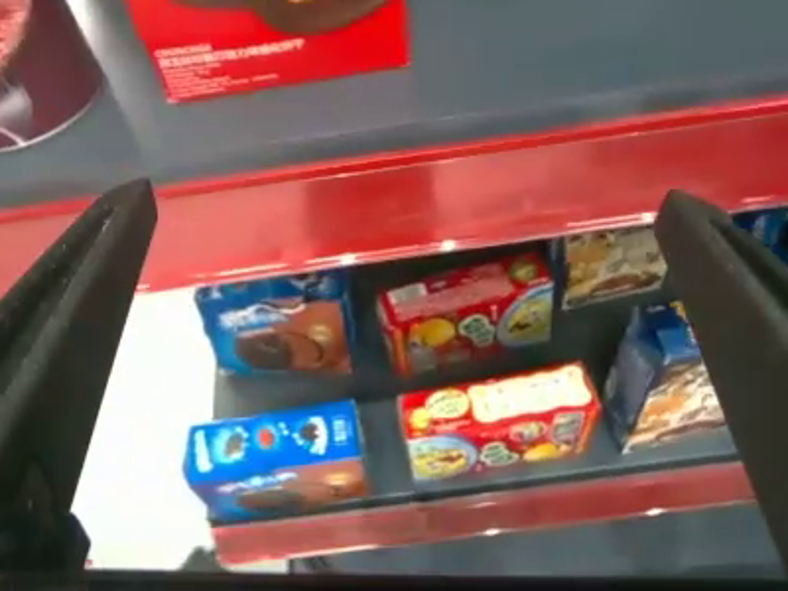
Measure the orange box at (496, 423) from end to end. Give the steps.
True span ≈ 13.7 cm
Opposite edges: (405, 440), (599, 404)
Apparent span = sqrt((599 - 405)^2 + (440 - 404)^2) = 197 px
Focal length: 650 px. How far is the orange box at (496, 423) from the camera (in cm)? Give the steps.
Distance = focal length * true span / apparent span = 650 * 13.7 / 197 = 45.2 cm
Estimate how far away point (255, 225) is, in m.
0.21
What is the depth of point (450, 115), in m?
0.21
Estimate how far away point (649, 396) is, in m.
0.43
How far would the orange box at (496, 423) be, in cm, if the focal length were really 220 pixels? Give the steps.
Distance = focal length * true span / apparent span = 220 * 13.7 / 197 = 15.3 cm
